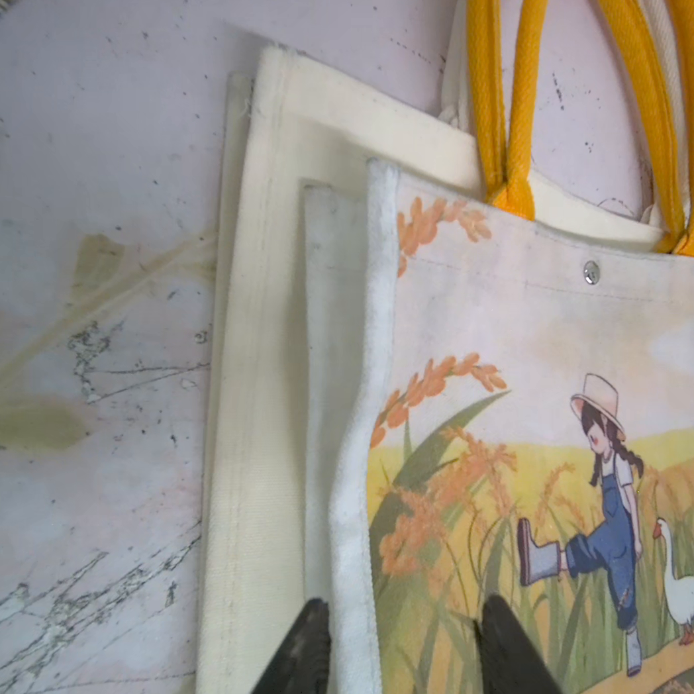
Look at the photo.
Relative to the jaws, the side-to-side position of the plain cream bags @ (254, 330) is 2 in left.
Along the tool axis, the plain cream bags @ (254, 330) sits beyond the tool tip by 4 in.
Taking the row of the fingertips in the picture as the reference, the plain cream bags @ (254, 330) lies above it.
